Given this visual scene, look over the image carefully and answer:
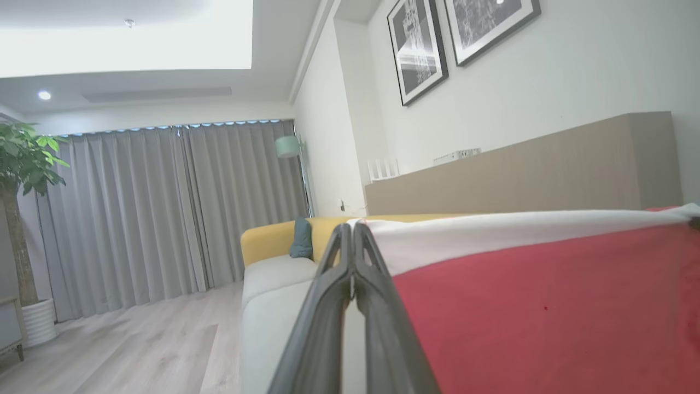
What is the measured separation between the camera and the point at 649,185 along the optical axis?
582 millimetres

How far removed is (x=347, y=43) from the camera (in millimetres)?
2050

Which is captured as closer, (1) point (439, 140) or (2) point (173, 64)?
(1) point (439, 140)

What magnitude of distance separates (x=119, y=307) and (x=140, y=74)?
8.550 ft

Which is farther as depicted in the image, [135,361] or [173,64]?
[173,64]

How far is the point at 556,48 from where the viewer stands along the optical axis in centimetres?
92.0

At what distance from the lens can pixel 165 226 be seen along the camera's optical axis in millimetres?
3223

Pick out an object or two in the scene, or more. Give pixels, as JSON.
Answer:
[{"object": "white band", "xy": [493, 235]}]

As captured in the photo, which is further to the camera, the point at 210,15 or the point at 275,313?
the point at 210,15

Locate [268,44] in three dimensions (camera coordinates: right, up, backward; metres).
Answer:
(-0.783, 1.594, -2.544)

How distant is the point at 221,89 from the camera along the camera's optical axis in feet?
10.643

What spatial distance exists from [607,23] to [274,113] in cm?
363.1

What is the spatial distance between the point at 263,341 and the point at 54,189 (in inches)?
142.47

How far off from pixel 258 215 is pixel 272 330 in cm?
282.1

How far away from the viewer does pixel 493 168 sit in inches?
37.22

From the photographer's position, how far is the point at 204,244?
3380 millimetres

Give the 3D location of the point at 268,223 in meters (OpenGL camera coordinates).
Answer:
(-1.113, -0.200, -3.669)

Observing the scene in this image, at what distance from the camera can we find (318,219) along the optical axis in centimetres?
251.2
